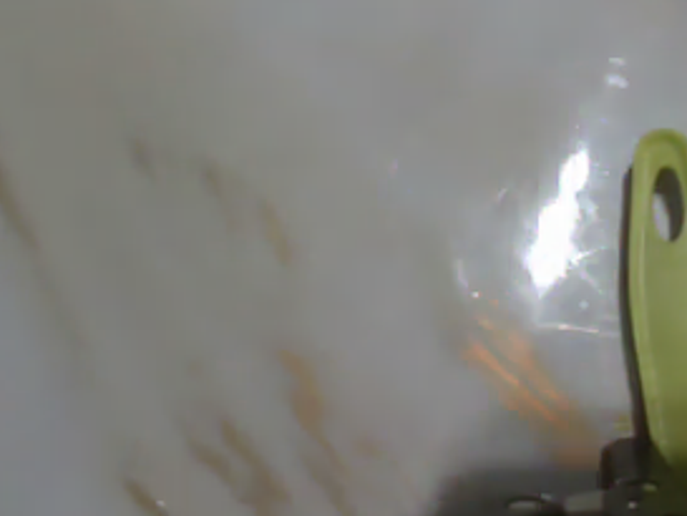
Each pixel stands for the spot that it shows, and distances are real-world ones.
The estimated distance from pixel (31, 403) to pixel (401, 482) is 0.073 m.
From the lens, pixel (547, 419) is about 0.216 m away.
The distance separating pixel (547, 419) and pixel (567, 469) is roughly 0.010 m.
